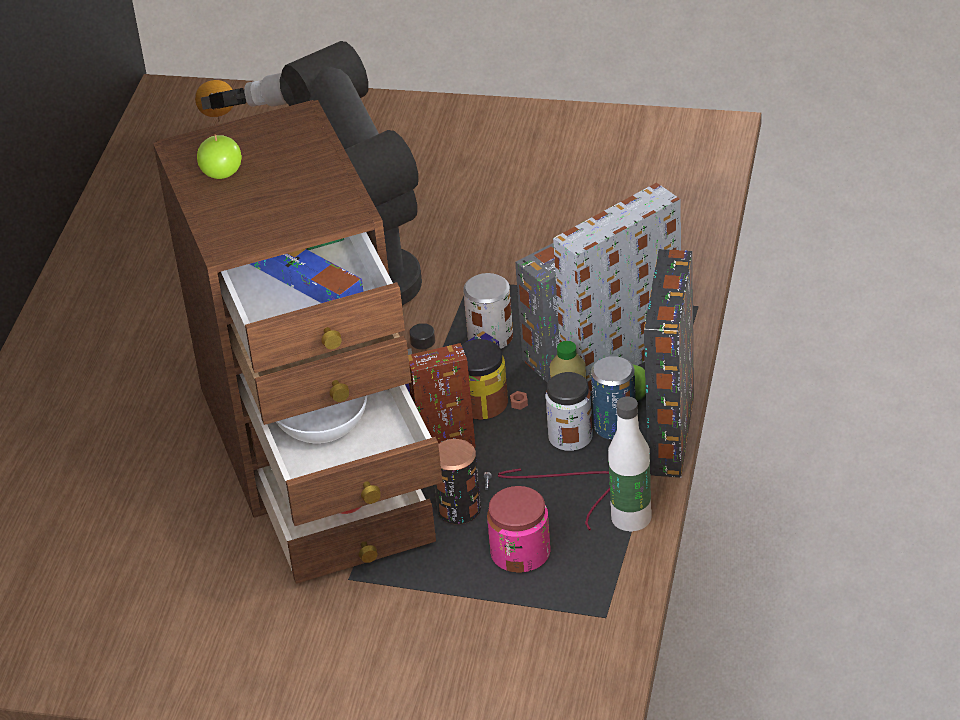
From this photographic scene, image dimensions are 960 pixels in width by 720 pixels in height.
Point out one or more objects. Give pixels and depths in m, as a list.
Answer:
- nut (518, 397): 3.818 m
- can (488, 307): 3.845 m

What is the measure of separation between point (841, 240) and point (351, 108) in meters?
1.66

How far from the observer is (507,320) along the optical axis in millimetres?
3884

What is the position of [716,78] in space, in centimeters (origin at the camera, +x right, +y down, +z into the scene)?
(56.7, -67.4, 579.2)

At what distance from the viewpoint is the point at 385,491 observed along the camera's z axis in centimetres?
337.3

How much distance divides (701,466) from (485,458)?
3.830 feet

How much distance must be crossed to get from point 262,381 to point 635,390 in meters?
0.70

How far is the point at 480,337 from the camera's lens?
386.5 cm

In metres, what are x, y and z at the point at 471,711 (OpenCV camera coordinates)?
(-0.012, 0.488, 3.355)

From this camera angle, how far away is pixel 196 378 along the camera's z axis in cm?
391.4

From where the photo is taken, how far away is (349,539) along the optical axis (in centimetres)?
351.7

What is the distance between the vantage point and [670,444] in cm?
362.3

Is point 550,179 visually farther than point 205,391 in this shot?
Yes

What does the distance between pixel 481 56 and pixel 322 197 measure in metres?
2.55

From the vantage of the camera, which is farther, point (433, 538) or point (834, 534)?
point (834, 534)

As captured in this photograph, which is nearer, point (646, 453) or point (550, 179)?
point (646, 453)

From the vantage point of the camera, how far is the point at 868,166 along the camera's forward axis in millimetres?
5496

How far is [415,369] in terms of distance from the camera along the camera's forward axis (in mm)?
3613
